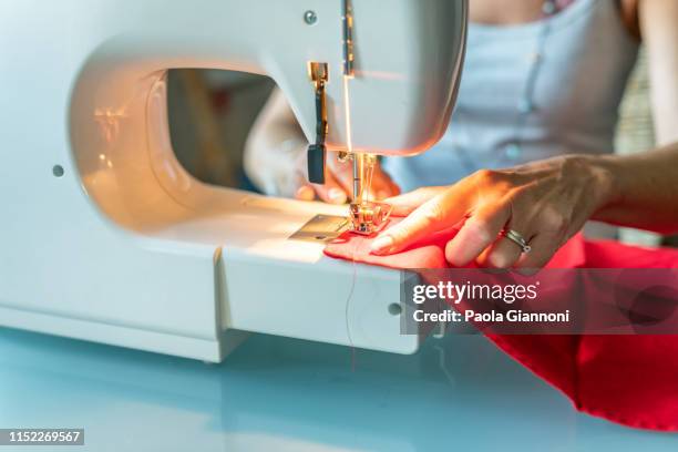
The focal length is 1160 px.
Distance from camera to the presser foot at pixel (368,217): does it exceed 300 mm?
Yes

Distance from camera to the metal presser foot at pixel (361,203): does it exceed 400 mm?
Yes

Distance from camera to point (149,27): does it exceed 2000 mm?
No

Distance from camera to point (99,340): does it exceed 1000 mm?
No

